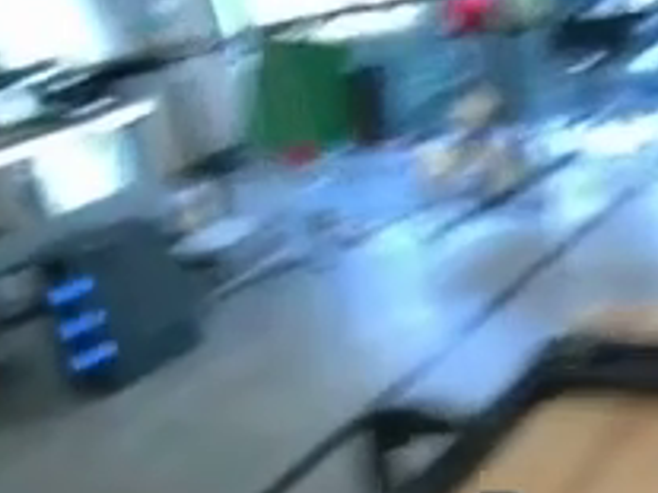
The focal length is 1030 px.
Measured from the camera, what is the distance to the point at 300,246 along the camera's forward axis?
5114 millimetres

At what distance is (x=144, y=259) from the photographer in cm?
395.1

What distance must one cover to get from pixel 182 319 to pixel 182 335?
60 millimetres

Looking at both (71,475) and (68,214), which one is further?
(68,214)

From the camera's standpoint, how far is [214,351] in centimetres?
407.1

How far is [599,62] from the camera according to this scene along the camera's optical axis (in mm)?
4851

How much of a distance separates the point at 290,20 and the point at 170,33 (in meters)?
0.62

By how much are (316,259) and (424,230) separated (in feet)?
1.74

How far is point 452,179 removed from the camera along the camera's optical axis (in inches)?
198.20

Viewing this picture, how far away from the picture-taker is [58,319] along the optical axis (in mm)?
3796

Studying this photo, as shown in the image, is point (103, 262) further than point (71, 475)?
Yes

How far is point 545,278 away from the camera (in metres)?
3.87

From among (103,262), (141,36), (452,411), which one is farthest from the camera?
(141,36)

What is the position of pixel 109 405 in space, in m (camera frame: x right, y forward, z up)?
(-0.755, 3.770, -0.567)

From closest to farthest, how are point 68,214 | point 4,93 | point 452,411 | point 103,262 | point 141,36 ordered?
1. point 452,411
2. point 103,262
3. point 68,214
4. point 4,93
5. point 141,36

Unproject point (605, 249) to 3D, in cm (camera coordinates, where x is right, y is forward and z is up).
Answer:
(110.3, 402.2, -0.8)

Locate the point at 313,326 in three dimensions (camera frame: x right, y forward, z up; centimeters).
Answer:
(-5.0, 406.9, -31.3)

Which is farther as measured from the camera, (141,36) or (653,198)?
(141,36)

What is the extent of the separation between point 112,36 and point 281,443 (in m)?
2.69

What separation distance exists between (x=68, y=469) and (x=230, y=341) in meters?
0.96

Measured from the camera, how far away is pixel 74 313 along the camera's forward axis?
3808mm

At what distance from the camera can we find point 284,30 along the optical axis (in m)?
5.54

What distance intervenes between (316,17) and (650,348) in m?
4.80
